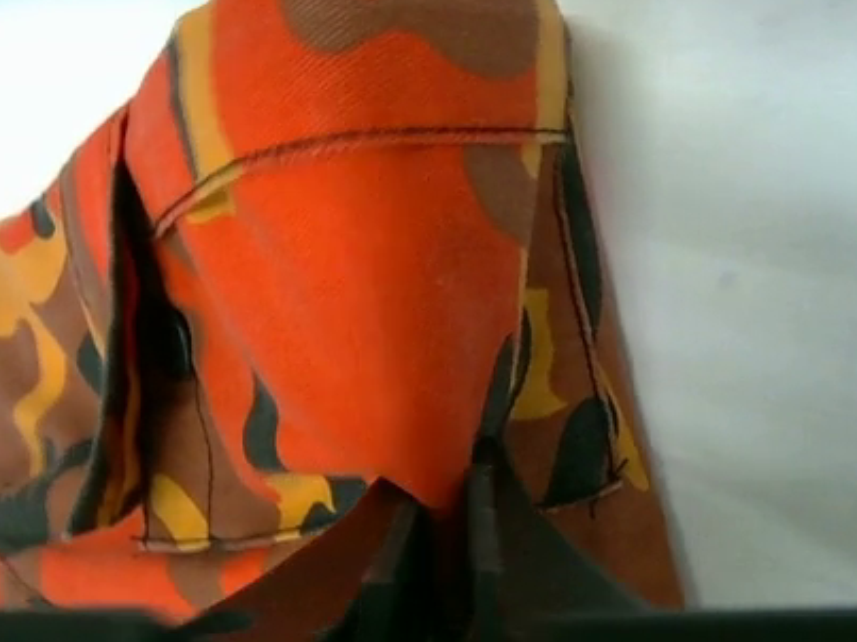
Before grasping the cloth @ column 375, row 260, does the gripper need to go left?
yep
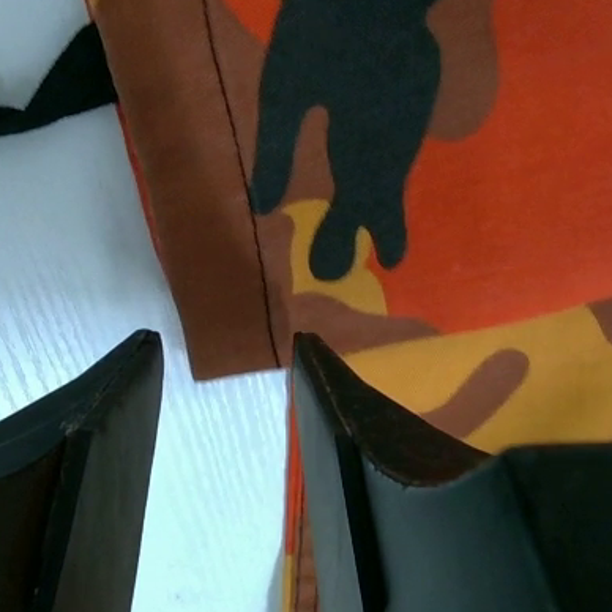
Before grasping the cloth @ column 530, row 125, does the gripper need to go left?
nope
